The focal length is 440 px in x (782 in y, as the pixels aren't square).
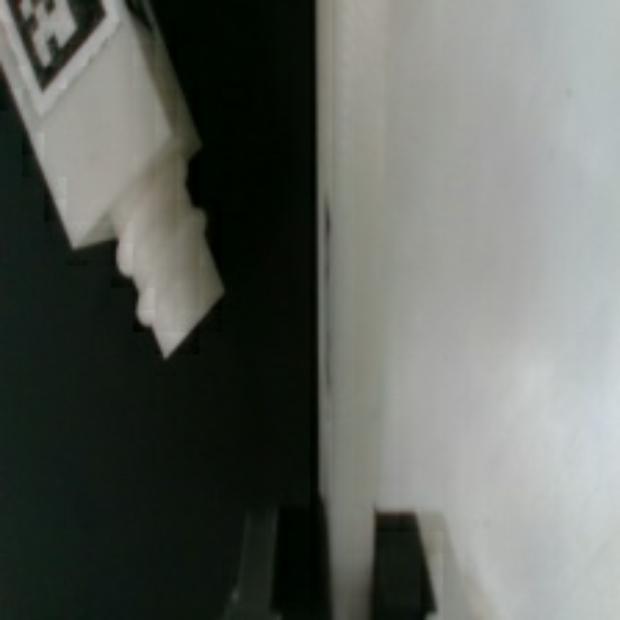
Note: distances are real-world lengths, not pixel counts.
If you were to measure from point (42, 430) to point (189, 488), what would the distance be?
0.161 feet

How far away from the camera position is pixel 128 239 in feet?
0.38

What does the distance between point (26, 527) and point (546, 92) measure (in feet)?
0.57

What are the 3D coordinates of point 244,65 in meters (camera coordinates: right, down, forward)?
(-0.022, -0.042, 0.136)

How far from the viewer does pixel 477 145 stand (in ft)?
0.35

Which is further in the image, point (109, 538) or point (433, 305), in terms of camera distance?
point (109, 538)

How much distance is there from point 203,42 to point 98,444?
0.08 m

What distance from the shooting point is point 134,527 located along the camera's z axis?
14.8 centimetres

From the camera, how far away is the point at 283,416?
14.5 centimetres

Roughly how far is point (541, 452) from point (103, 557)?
13.7cm

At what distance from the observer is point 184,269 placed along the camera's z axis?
4.70 inches

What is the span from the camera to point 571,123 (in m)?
0.11

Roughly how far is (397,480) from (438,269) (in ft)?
0.11

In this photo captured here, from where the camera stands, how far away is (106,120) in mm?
110

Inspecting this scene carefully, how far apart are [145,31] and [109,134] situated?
0.84 inches

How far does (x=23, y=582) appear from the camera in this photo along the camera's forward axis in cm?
14.9

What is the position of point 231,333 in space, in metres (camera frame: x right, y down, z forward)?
(-0.027, 0.005, 0.143)

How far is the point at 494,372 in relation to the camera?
0.11 metres

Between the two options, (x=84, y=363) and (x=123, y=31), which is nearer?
(x=123, y=31)

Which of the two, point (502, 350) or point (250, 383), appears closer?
point (502, 350)

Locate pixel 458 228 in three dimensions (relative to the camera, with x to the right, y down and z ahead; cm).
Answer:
(3.5, -1.1, 10.8)
